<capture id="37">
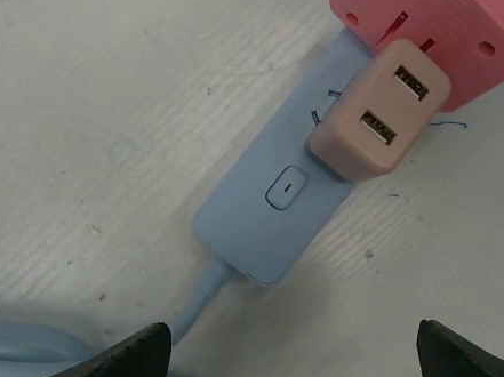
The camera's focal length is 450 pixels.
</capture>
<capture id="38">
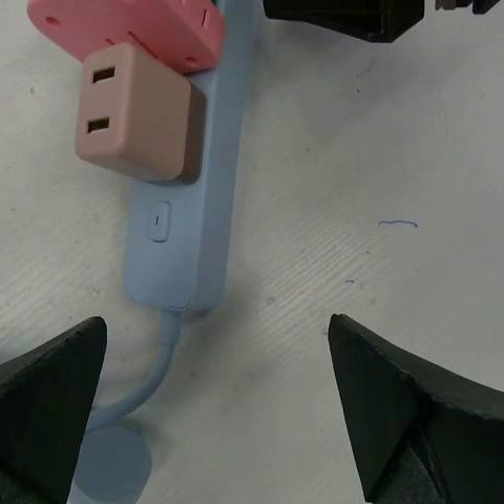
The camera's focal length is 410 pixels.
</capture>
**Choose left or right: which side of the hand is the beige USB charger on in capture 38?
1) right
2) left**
2) left

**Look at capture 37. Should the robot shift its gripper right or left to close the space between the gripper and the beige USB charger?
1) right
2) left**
1) right

